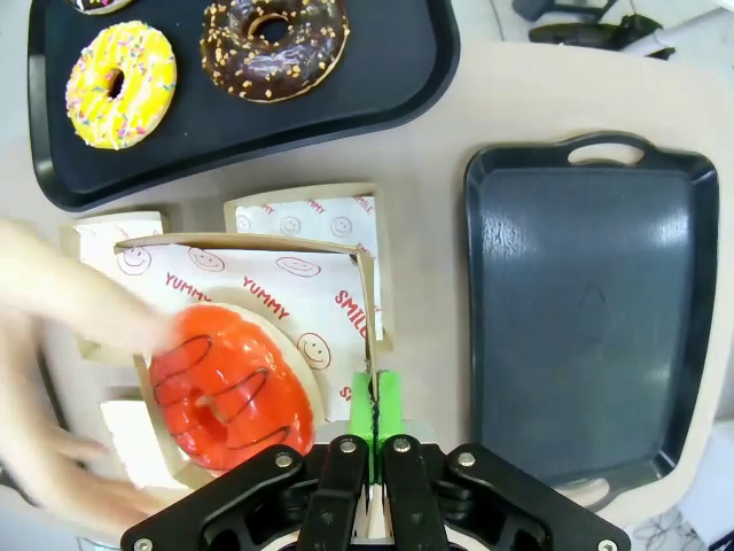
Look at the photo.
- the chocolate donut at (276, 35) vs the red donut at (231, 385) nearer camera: The red donut.
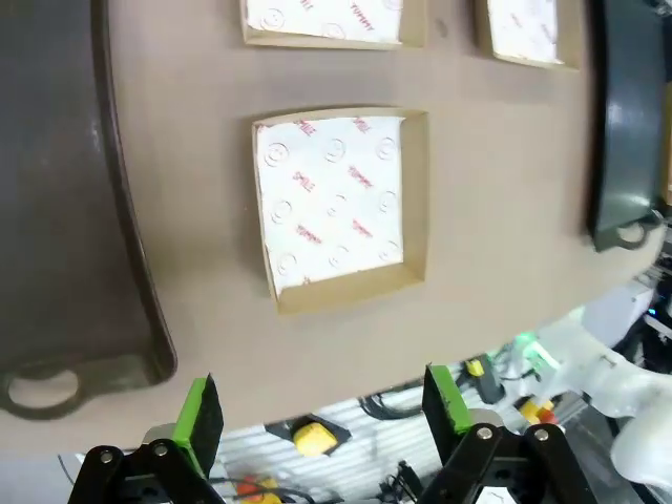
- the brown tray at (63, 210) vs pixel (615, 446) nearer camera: The brown tray at (63, 210).
